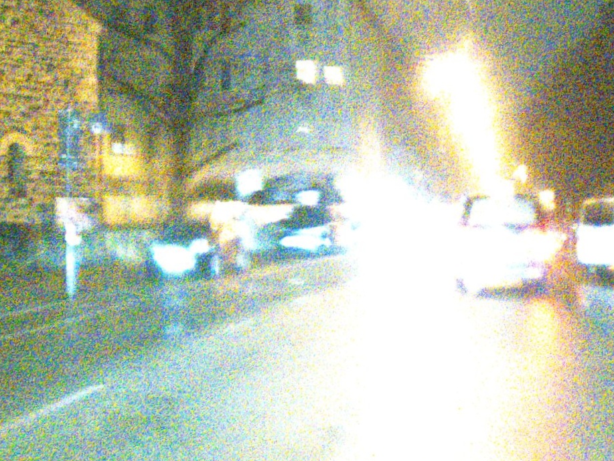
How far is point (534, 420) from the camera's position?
26.9ft

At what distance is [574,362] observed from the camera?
11591mm

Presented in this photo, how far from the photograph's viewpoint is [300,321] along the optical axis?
16.1 meters

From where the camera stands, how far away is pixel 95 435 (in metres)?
7.79

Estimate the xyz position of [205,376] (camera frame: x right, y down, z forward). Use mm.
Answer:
(-946, 1301, 10178)

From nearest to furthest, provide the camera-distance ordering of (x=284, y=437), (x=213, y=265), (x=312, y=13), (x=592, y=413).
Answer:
1. (x=284, y=437)
2. (x=592, y=413)
3. (x=213, y=265)
4. (x=312, y=13)

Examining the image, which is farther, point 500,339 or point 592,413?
point 500,339

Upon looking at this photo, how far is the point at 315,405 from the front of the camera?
907cm

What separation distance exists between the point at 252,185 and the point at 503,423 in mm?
35801

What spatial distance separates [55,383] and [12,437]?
2.36m

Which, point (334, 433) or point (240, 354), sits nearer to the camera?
point (334, 433)

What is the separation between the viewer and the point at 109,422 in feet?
27.2

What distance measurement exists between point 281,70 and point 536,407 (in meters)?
60.2

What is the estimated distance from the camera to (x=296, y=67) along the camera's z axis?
6685 cm

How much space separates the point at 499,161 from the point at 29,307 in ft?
114

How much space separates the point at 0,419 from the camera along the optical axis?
8.43 metres

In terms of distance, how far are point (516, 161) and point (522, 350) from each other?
128ft

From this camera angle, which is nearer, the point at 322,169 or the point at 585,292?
the point at 585,292

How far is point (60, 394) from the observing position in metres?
9.39

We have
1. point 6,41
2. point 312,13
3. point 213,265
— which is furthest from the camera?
point 312,13

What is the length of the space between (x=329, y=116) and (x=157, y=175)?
38.2 feet

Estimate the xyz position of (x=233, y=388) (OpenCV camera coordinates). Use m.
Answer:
(-0.65, 1.33, 9.64)

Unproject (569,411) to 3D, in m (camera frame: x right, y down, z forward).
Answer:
(2.13, 1.39, 8.68)
